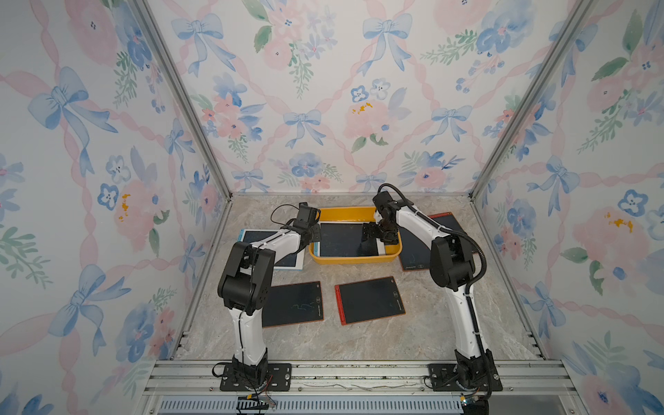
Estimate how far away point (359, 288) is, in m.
0.950
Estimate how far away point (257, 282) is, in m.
0.524
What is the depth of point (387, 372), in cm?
77.3
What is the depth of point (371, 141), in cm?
105.4
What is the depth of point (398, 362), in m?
0.792
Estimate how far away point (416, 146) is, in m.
1.067
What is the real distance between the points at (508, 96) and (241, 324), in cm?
111.0
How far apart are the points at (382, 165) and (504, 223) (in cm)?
55.5
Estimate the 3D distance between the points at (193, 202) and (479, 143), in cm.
116.5
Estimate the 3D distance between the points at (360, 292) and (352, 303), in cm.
5.3
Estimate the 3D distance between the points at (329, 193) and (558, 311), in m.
0.946
